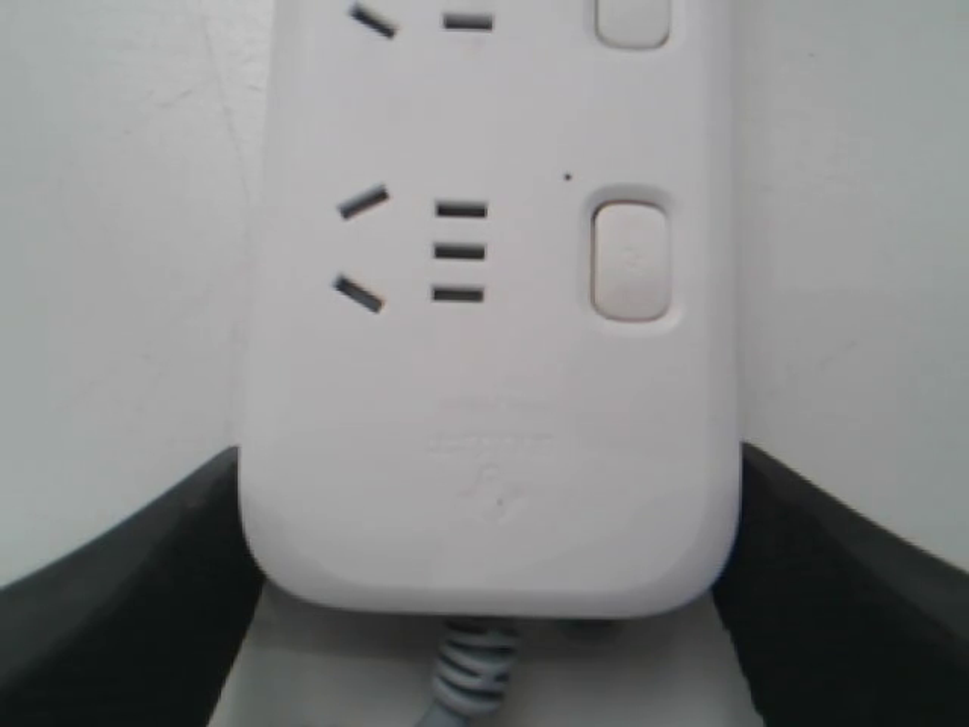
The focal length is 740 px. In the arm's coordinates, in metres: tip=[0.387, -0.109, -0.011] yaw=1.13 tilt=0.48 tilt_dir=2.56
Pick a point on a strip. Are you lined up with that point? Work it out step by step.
Strip: pixel (485, 379)
Spot straight below the gripper: (492, 528)
Offset right in the picture ≈ -0.003 m
Offset up in the picture ≈ 0.022 m
Picture right, in the arm's axes = (cos(yaw), sin(yaw)) = (cos(1.13), sin(1.13)) = (0.427, 0.904)
Picture up, in the arm's axes = (-sin(yaw), cos(yaw)) = (-0.904, 0.427)
Move = offset right × picture right + offset up × picture up = -0.003 × (0.427, 0.904) + 0.022 × (-0.904, 0.427) = (-0.021, 0.007) m
New position = tip + move = (0.387, -0.109) + (-0.021, 0.007) = (0.366, -0.102) m
Length of the move = √((-0.021)² + 0.007²) = 0.022 m
Lined up (within 0.02 m)? 0.022 ≥ 0.02, so no
